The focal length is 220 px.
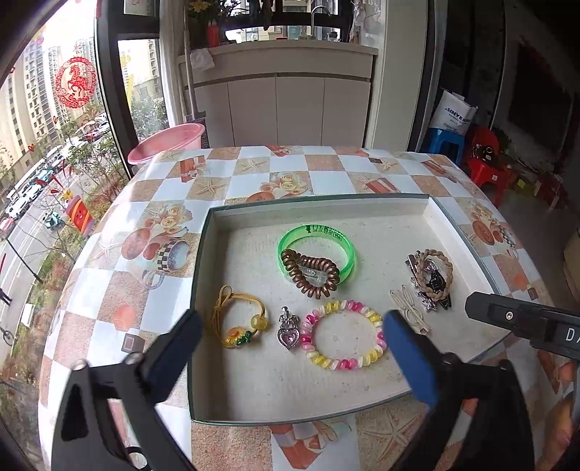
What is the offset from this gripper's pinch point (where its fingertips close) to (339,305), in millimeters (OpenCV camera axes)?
(42, 16, 58)

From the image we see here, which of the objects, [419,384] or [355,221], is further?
[355,221]

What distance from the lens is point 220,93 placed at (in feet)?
3.50

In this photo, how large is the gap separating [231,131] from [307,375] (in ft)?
4.84

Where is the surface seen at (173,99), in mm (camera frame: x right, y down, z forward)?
(-738, -921, 1010)

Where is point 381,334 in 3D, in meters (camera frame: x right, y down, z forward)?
(0.076, 0.074, 0.170)

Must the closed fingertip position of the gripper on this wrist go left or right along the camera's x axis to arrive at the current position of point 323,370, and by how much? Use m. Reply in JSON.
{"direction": "right", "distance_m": 0.024}

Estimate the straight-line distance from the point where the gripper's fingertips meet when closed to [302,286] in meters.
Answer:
0.06

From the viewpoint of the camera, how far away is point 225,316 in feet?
0.61

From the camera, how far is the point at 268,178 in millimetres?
340

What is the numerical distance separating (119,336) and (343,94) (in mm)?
1481

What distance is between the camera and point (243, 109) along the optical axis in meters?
1.18

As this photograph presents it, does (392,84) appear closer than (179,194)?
No

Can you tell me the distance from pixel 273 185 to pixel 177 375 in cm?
29.3

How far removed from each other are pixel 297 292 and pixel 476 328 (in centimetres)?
20.1

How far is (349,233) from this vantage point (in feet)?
0.84

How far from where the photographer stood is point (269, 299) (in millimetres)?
199

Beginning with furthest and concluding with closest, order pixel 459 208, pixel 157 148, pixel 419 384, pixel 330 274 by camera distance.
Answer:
pixel 157 148 → pixel 459 208 → pixel 330 274 → pixel 419 384

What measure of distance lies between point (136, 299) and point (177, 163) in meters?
0.30

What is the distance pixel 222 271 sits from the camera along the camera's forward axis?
0.720ft

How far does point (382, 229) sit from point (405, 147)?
1344 mm

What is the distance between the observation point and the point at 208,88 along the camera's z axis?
1027 millimetres

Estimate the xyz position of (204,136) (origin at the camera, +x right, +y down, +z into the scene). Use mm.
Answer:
(-532, -678, 1160)

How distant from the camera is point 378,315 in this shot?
0.18m

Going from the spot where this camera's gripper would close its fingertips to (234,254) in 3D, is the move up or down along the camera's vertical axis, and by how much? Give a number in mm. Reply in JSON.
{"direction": "up", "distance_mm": 27}

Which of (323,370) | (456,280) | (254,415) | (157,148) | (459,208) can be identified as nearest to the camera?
(254,415)

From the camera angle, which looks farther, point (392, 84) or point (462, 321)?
point (392, 84)
